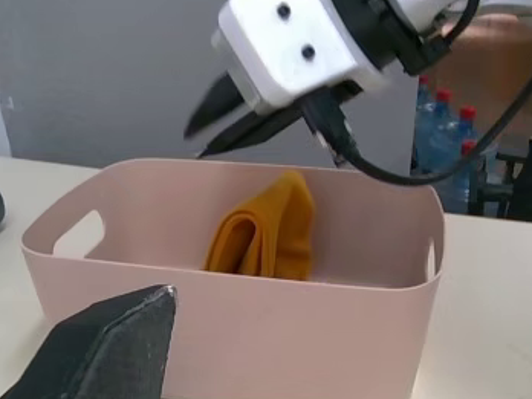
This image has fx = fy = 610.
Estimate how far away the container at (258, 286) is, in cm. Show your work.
Physical size ≈ 20.7 cm
Endpoints: (28, 264), (431, 303)
Size in pixels = √((431 − 28)² + (303 − 264)²) = 405 px
Depth = focal length × physical size / size in pixels = 610 × 20.7 / 405 = 31.2 cm
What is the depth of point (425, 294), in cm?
29.3
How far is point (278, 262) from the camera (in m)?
0.408
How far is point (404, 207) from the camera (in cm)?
42.7
